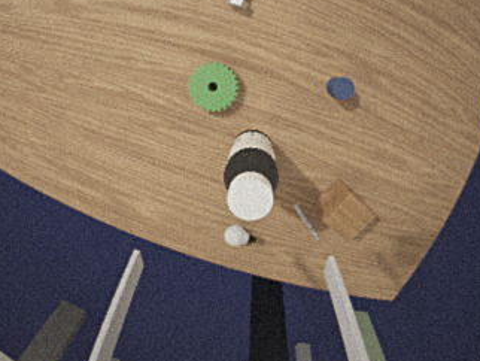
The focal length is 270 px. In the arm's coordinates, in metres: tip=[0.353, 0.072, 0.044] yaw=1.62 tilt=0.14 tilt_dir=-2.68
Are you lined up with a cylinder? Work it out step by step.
Cylinder: at (340, 87)
Spot straight below the gripper: (240, 204)
Error right in the image ≈ 0.092 m
Error up in the image ≈ 0.089 m
Image right, in the arm's axes = (cos(yaw), sin(yaw)) = (cos(1.62), sin(1.62)) = (-0.049, 0.999)
Image up, in the arm's axes = (-sin(yaw), cos(yaw)) = (-0.999, -0.049)
Move = error right · image right + error up · image up = 0.092 · (-0.049, 0.999) + 0.089 · (-0.999, -0.049) = (-0.093, 0.088) m
Goal = tip + move = (0.353, 0.072) + (-0.093, 0.088) = (0.260, 0.160) m
Length of the move = √((-0.093)² + 0.088²) = 0.128 m
Lined up (within 0.02 m)? 0.128 ≥ 0.02, so no
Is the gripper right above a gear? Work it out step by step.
Gear: at (203, 87)
Spot straight below the gripper: (240, 204)
Error right in the image ≈ -0.046 m
Error up in the image ≈ 0.081 m
Image right, in the arm's axes = (cos(yaw), sin(yaw)) = (cos(1.62), sin(1.62)) = (-0.049, 0.999)
Image up, in the arm's axes = (-sin(yaw), cos(yaw)) = (-0.999, -0.049)
Move = error right · image right + error up · image up = -0.046 · (-0.049, 0.999) + 0.081 · (-0.999, -0.049) = (-0.079, -0.050) m
Goal = tip + move = (0.353, 0.072) + (-0.079, -0.050) = (0.274, 0.022) m
Length of the move = √((-0.079)² + (-0.050)²) = 0.093 m
Lined up (within 0.02 m)? 0.093 ≥ 0.02, so no
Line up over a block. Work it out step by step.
Block: at (343, 209)
Spot straight below the gripper: (240, 204)
Error right in the image ≈ 0.105 m
Error up in the image ≈ -0.032 m
Image right, in the arm's axes = (cos(yaw), sin(yaw)) = (cos(1.62), sin(1.62)) = (-0.049, 0.999)
Image up, in the arm's axes = (-sin(yaw), cos(yaw)) = (-0.999, -0.049)
Move = error right · image right + error up · image up = 0.105 · (-0.049, 0.999) + (-0.032) · (-0.999, -0.049) = (0.027, 0.106) m
Goal = tip + move = (0.353, 0.072) + (0.027, 0.106) = (0.380, 0.178) m
Length of the move = √(0.027² + 0.106²) = 0.109 m
Already lined up (within 0.02 m)? 0.109 ≥ 0.02, so no
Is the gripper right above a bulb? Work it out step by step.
Bulb: at (239, 236)
Spot straight below the gripper: (240, 204)
Error right in the image ≈ -0.003 m
Error up in the image ≈ -0.086 m
Image right, in the arm's axes = (cos(yaw), sin(yaw)) = (cos(1.62), sin(1.62)) = (-0.049, 0.999)
Image up, in the arm's axes = (-sin(yaw), cos(yaw)) = (-0.999, -0.049)
Move = error right · image right + error up · image up = -0.003 · (-0.049, 0.999) + (-0.086) · (-0.999, -0.049) = (0.086, 0.001) m
Goal = tip + move = (0.353, 0.072) + (0.086, 0.001) = (0.439, 0.073) m
Length of the move = √(0.086² + 0.001²) = 0.086 m
Lined up (within 0.02 m)? 0.086 ≥ 0.02, so no
